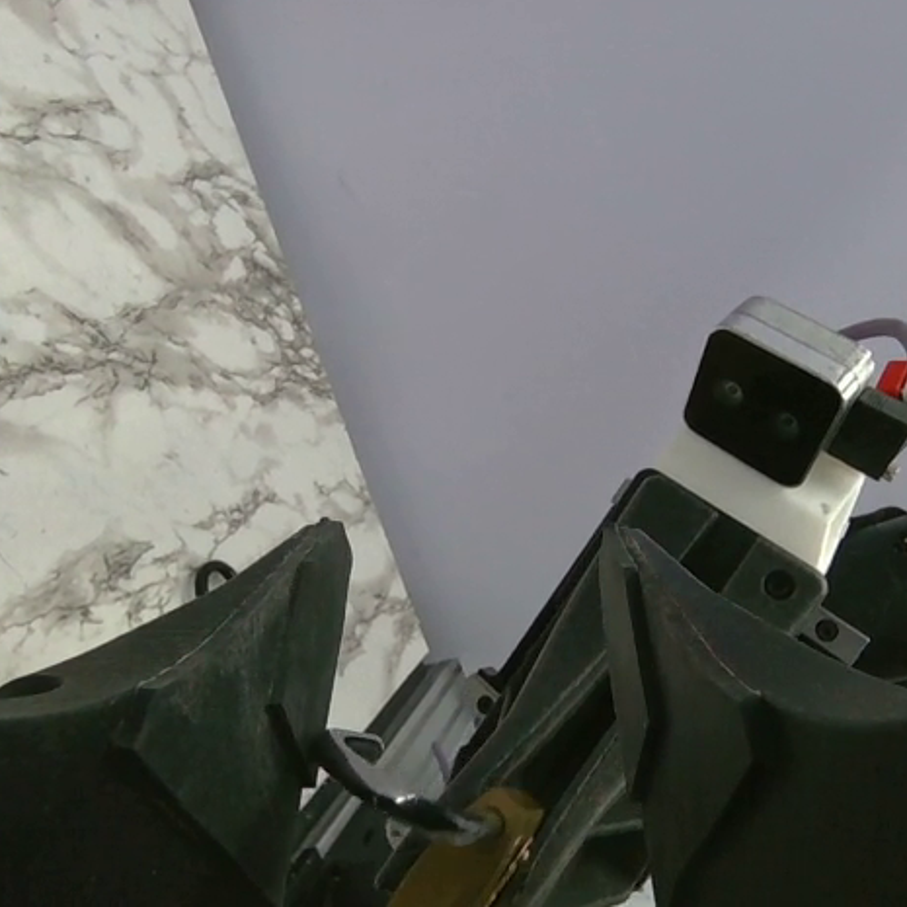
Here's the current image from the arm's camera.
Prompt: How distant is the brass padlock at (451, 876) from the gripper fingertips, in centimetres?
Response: Around 6.0 cm, I'd say.

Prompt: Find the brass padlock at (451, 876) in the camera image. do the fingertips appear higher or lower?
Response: In the camera image, the fingertips appear higher than the brass padlock at (451, 876).

